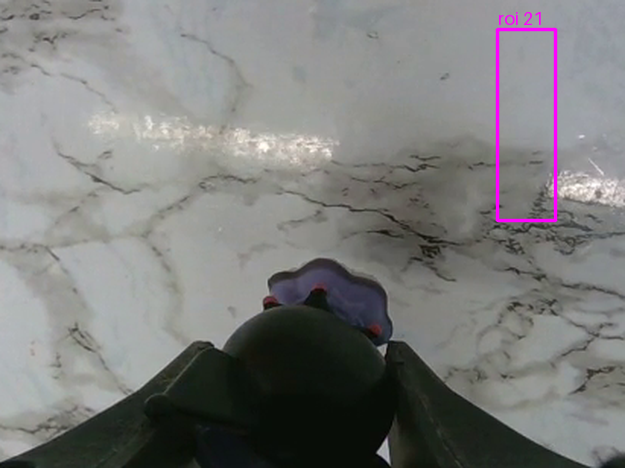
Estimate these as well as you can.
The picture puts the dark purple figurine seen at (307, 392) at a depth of 12 cm.
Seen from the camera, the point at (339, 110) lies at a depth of 16 cm.
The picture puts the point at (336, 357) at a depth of 12 cm.
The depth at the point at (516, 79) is 15 cm.
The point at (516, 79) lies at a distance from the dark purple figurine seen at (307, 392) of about 9 cm.
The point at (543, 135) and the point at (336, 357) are 8 cm apart.
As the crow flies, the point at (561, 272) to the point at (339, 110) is 8 cm.
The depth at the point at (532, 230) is 16 cm.
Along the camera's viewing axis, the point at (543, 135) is 15 cm out.
